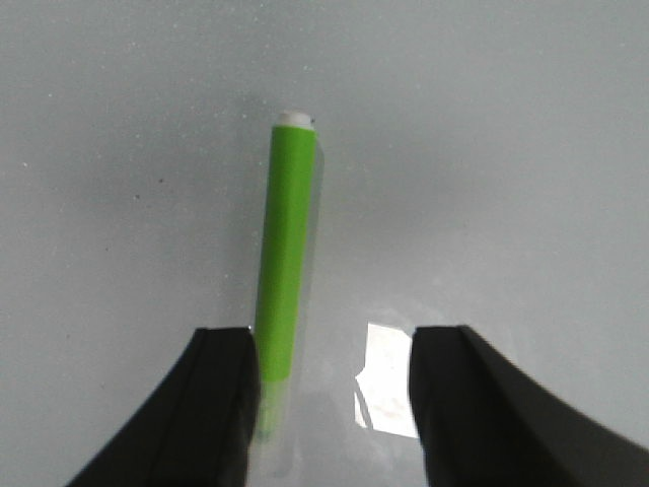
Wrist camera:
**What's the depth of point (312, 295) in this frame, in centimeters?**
Depth: 19.5 centimeters.

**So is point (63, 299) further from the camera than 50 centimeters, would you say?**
No.

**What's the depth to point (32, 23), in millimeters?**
The depth is 188 millimeters.

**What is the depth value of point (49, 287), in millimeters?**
Roughly 196 millimeters.

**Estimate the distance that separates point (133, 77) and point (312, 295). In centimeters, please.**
I'd say 10.7 centimeters.

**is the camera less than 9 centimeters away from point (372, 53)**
No.

